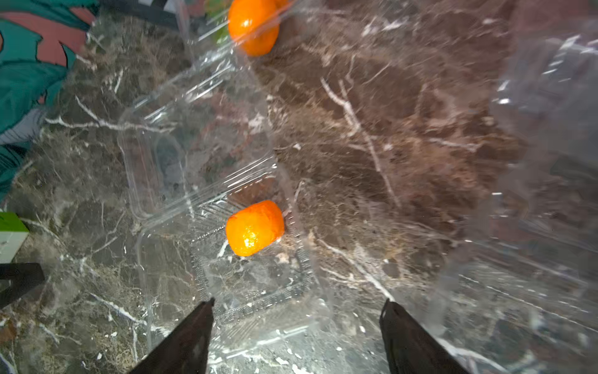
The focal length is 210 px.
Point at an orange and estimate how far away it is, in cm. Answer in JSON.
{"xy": [256, 225], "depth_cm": 19.5}
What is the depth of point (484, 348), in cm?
18.0
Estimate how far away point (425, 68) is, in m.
0.23
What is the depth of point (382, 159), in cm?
22.7
